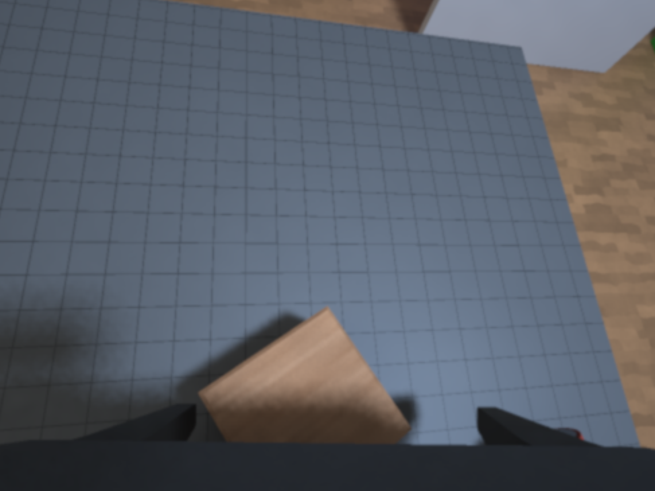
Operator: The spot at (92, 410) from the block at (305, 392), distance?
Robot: Just about 8.5 cm.
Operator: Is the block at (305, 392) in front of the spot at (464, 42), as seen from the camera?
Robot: Yes
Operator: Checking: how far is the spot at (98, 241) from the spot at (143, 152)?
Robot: 4.8 cm or so.
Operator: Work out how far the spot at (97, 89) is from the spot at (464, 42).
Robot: I'd say 22.5 cm.
